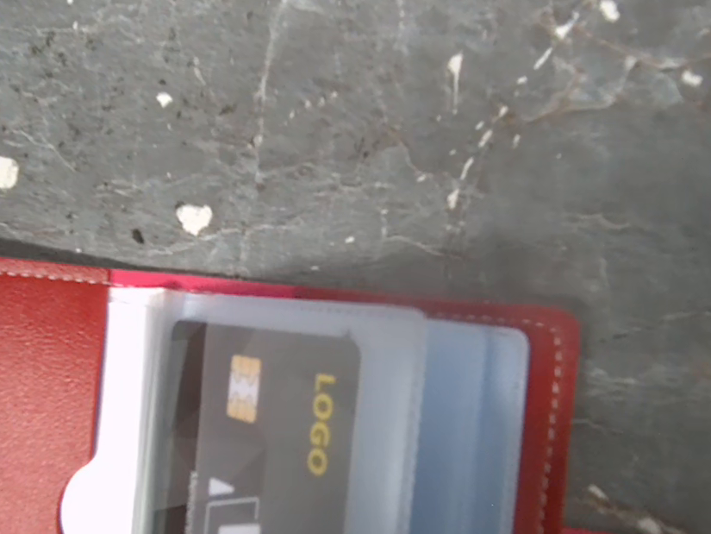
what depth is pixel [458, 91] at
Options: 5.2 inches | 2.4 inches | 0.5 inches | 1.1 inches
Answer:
5.2 inches
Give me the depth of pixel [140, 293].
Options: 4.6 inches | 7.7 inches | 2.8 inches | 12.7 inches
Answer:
4.6 inches
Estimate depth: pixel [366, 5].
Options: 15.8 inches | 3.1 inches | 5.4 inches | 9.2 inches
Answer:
5.4 inches
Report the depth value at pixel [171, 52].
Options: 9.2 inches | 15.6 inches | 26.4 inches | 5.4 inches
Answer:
5.4 inches
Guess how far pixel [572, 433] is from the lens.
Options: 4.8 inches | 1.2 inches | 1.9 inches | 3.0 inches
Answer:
4.8 inches
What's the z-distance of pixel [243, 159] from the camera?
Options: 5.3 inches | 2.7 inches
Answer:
5.3 inches
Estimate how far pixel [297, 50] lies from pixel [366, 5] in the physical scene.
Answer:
0.7 inches
